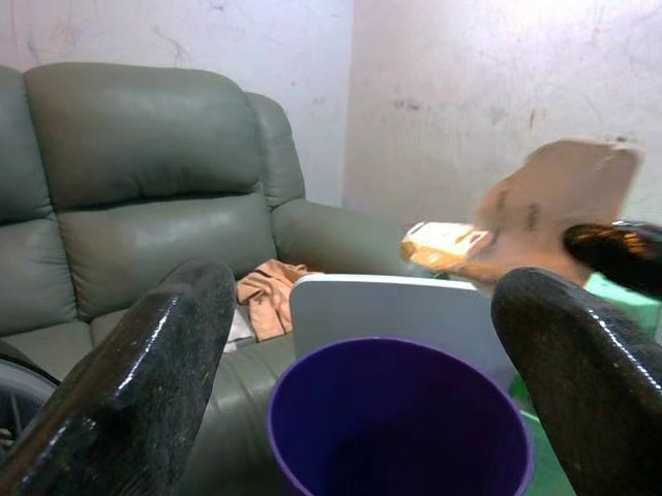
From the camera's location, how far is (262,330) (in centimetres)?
89.4

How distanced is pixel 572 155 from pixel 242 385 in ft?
2.112

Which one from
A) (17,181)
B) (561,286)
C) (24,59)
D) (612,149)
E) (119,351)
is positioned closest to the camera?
(119,351)

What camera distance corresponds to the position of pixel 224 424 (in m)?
0.683

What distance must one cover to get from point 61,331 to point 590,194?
3.151 feet

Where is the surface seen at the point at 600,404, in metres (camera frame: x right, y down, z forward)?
(0.042, 0.025, 0.066)

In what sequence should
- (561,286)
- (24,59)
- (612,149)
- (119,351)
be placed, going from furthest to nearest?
(24,59) > (612,149) > (561,286) > (119,351)

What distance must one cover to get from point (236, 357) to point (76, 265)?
434 millimetres

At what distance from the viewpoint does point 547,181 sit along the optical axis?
254 mm

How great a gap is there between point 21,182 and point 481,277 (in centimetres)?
95.9

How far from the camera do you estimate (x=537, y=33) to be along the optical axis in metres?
1.045

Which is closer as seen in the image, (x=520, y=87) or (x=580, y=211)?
(x=580, y=211)

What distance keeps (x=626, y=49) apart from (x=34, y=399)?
1.187 m

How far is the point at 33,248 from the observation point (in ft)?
2.900

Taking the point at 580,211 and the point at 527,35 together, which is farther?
the point at 527,35

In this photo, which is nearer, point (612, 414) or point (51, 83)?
point (612, 414)

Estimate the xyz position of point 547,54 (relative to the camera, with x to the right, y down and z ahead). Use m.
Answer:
(0.529, -0.480, 1.034)

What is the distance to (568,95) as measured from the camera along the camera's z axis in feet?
3.326

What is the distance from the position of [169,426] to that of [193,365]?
0.038 ft

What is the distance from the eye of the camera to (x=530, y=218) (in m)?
0.268

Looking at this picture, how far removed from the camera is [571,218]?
0.818ft

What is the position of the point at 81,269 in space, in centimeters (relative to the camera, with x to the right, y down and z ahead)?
(-55.7, 4.7, 92.3)

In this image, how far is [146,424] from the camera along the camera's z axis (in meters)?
0.060
